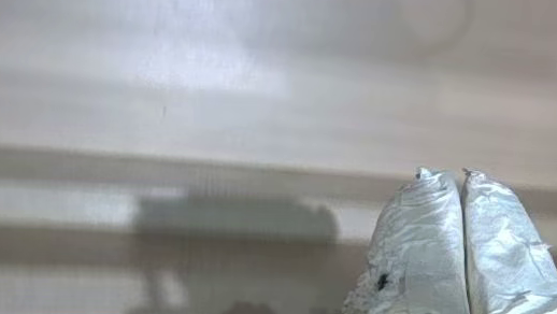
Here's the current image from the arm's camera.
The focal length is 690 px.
* **pixel x=447, y=20 depth:** 499 mm
* **camera-to-pixel x=42, y=36 distance:** 466 mm
* **Distance (pixel x=537, y=81, pixel x=412, y=11):** 111 mm
* **depth reading for pixel x=387, y=103:** 498 mm
* **measured depth of pixel x=537, y=81:** 512 mm
* **distance between pixel x=387, y=103 and pixel x=42, y=36:** 225 mm
